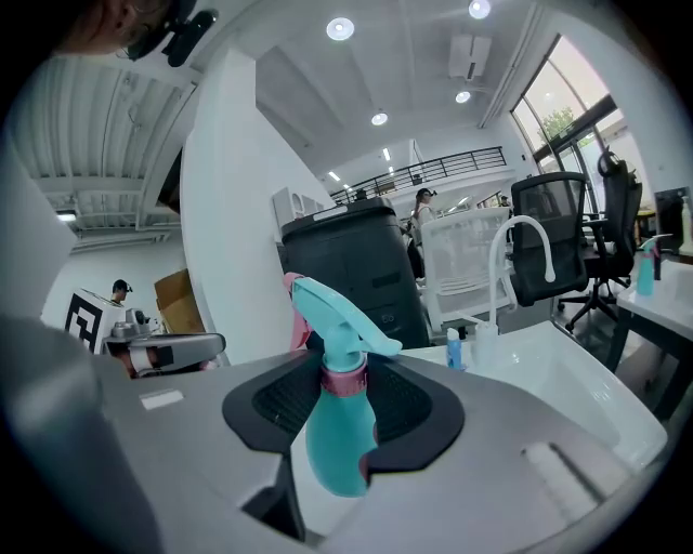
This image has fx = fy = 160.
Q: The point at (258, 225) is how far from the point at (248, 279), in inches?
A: 8.4
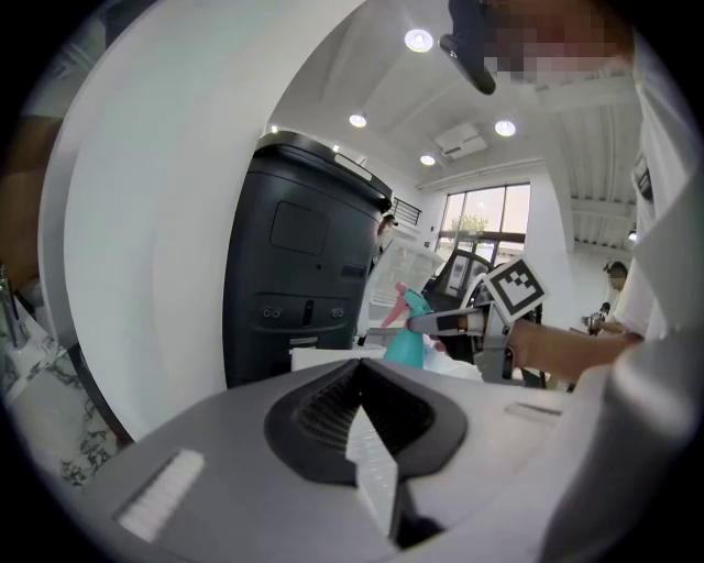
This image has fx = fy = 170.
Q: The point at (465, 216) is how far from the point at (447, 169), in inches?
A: 71.8
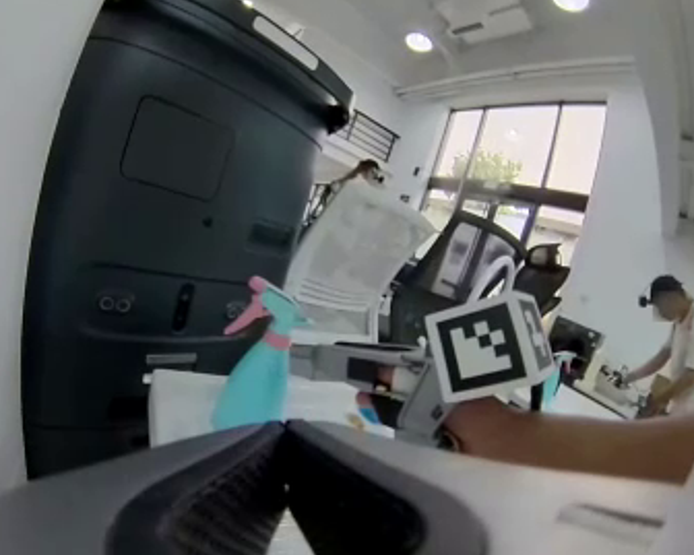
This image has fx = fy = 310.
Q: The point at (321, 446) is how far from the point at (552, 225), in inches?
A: 225.5
